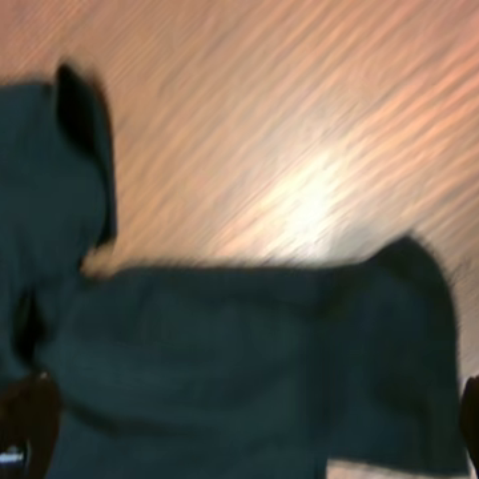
- sideways alignment to the black fabric at pixel (256,371) (mm): 3 left
- fingertip approach distance the black fabric at pixel (256,371) (mm): 160
